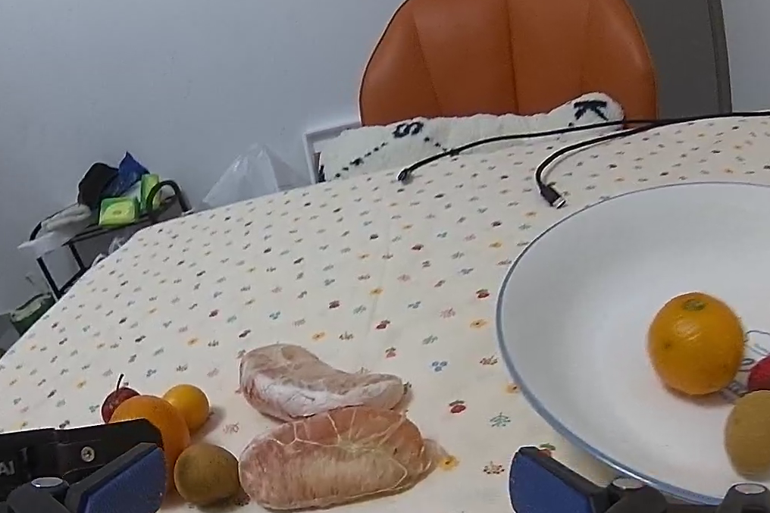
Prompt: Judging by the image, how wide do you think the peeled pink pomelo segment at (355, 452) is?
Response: Approx. 35 mm.

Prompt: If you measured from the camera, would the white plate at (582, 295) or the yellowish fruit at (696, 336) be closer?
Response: The yellowish fruit.

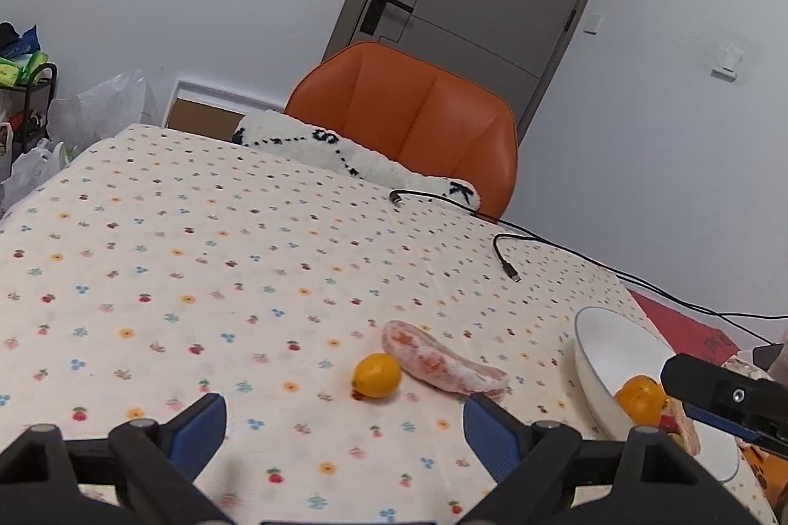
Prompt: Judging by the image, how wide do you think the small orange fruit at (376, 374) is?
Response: Approx. 24 mm.

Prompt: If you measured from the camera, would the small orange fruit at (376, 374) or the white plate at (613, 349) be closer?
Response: The small orange fruit.

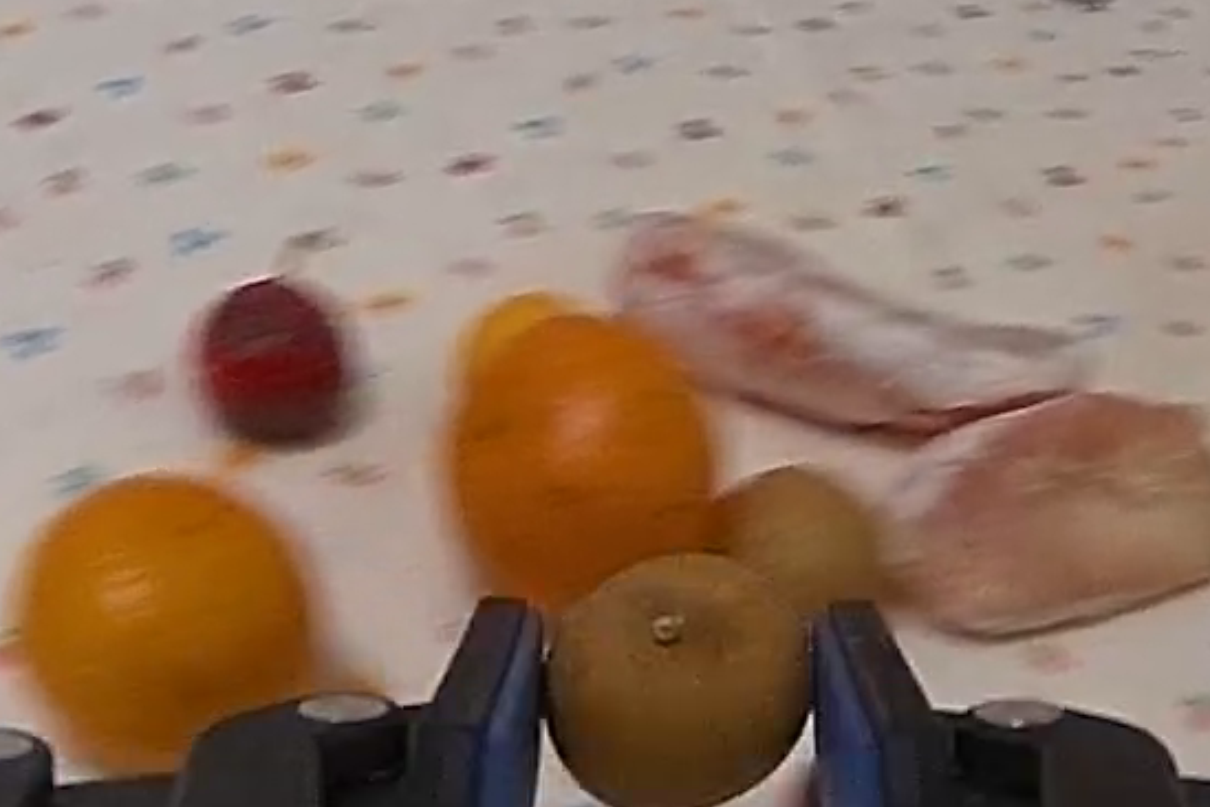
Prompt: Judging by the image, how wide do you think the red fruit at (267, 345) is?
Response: Approx. 24 mm.

